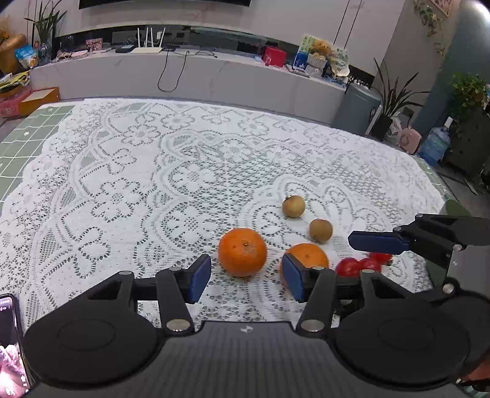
If the wrist camera were aimed at the orange at pixel (242, 250), which way should it pan to aim at the red round fruit at pixel (382, 260), right or left? right
Compared with the left side of the image, does the right side show less or more of the red tomato at pixel (349, 267)? more
Dragging the mouse pointer from the red round fruit at pixel (382, 260) to the orange at pixel (242, 250) in this image, which way would it move, left or right? left
Suppose the image is mirrored across its horizontal midline. Is the red tomato at pixel (349, 267) then left or right of centre? right
